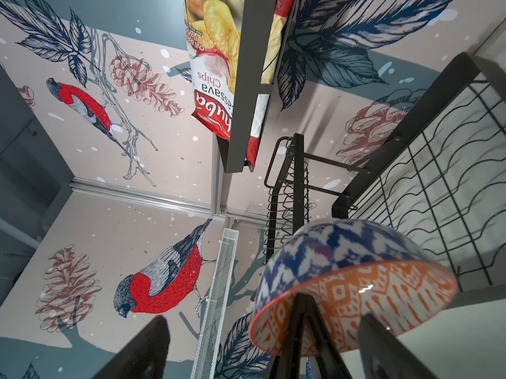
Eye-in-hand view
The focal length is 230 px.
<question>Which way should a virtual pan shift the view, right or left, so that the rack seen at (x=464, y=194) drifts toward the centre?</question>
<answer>right</answer>
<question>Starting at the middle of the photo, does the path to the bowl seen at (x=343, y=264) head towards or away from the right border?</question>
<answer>towards</answer>
